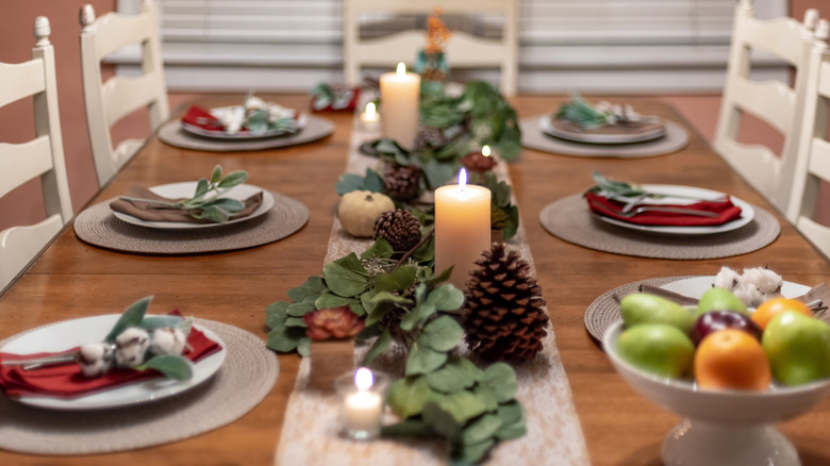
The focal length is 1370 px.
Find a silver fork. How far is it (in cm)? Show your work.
Position in the image: (657, 210)
Edges: (594, 206), (719, 215)
Apparent span = sqrt((719 - 594)^2 + (215 - 206)^2) = 125 px
Actual span ≈ 19.7 cm
Depth = focal length * actual span / apparent span = 1370 * 19.7 / 125 = 215.9 cm
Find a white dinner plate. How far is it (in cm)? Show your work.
Position in the image: (187, 194)
Edges: (113, 213), (272, 198)
Apparent span = sqrt((272 - 113)^2 + (213 - 198)^2) = 160 px
Actual span ≈ 26.6 cm
Depth = focal length * actual span / apparent span = 1370 * 26.6 / 160 = 227.8 cm
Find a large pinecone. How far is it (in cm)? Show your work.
Position in the image: (503, 308)
Edges: (496, 244), (510, 360)
Apparent span = sqrt((510 - 496)^2 + (360 - 244)^2) = 117 px
Actual span ≈ 14.4 cm
Depth = focal length * actual span / apparent span = 1370 * 14.4 / 117 = 168.6 cm
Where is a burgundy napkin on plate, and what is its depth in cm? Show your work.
Position in the image: (667, 217)
Edges: (588, 206), (740, 216)
Apparent span = sqrt((740 - 588)^2 + (216 - 206)^2) = 152 px
Actual span ≈ 23.8 cm
Depth = focal length * actual span / apparent span = 1370 * 23.8 / 152 = 214.5 cm
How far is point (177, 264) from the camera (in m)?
2.01
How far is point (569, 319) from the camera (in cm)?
183.4
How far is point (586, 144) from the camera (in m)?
2.71
